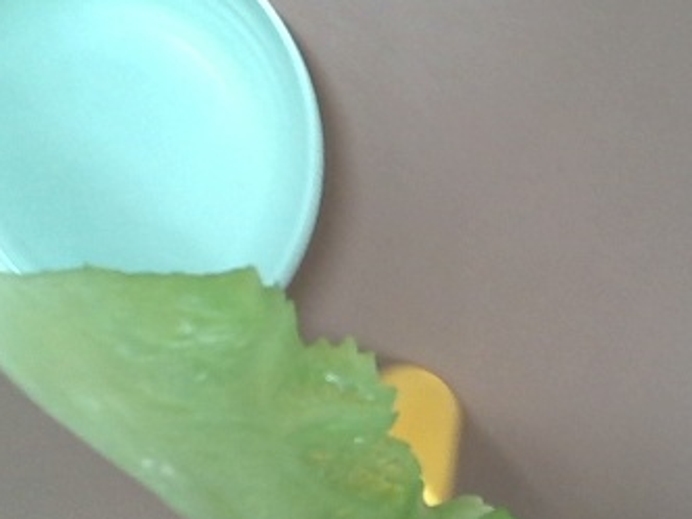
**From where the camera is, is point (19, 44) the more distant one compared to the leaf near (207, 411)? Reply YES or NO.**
YES

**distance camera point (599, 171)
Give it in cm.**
About 35.0 cm.

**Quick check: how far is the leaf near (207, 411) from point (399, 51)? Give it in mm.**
~271 mm

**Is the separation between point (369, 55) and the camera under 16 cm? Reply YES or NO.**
NO

